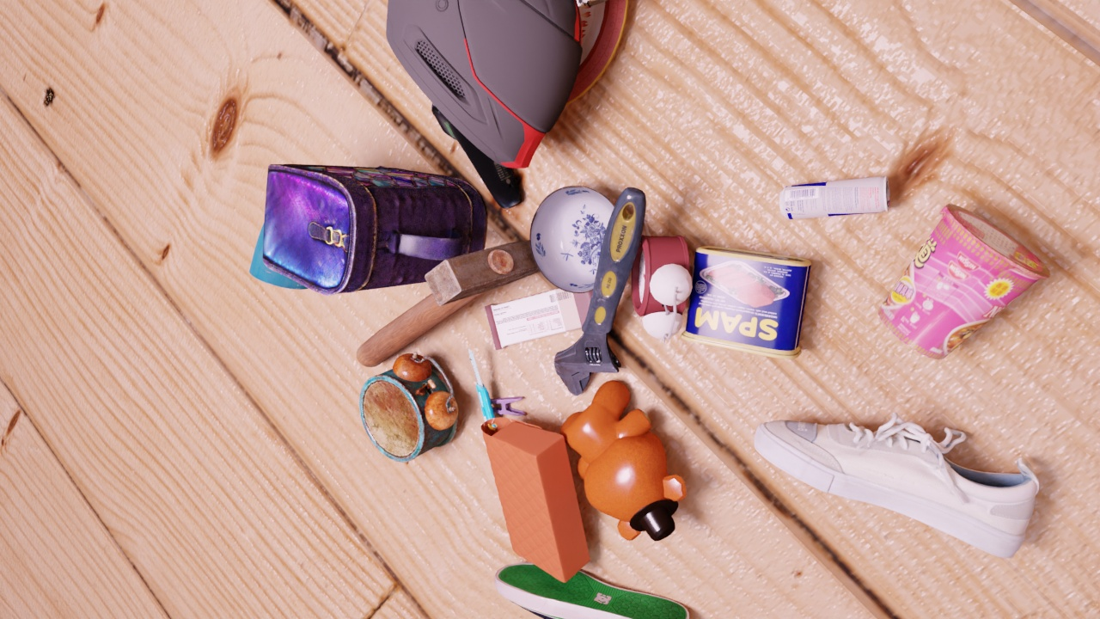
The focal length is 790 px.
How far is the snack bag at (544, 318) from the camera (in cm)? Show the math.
Edges: (489, 326), (589, 300)
Physical size: about 12.0 cm
Size in the image = sqrt((589 - 489)^2 + (326 - 300)^2) = 103 px
Depth = focal length * physical size / size in the image = 790 * 12.0 / 103 = 92.0 cm
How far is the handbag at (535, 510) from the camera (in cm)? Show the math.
Edges: (519, 420), (561, 581)
Physical size: about 19.2 cm
Size in the image = sqrt((561 - 519)^2 + (581 - 420)^2) = 166 px
Depth = focal length * physical size / size in the image = 790 * 19.2 / 166 = 91.4 cm
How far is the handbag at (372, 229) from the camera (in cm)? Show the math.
Edges: (263, 226), (486, 233)
Physical size: about 25.3 cm
Size in the image = sqrt((486 - 263)^2 + (233 - 226)^2) = 223 px
Depth = focal length * physical size / size in the image = 790 * 25.3 / 223 = 89.6 cm
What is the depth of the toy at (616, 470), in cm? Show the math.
Edges: (593, 396), (672, 533)
Physical size: about 17.1 cm
Size in the image = sqrt((672 - 593)^2 + (533 - 396)^2) = 158 px
Depth = focal length * physical size / size in the image = 790 * 17.1 / 158 = 85.5 cm
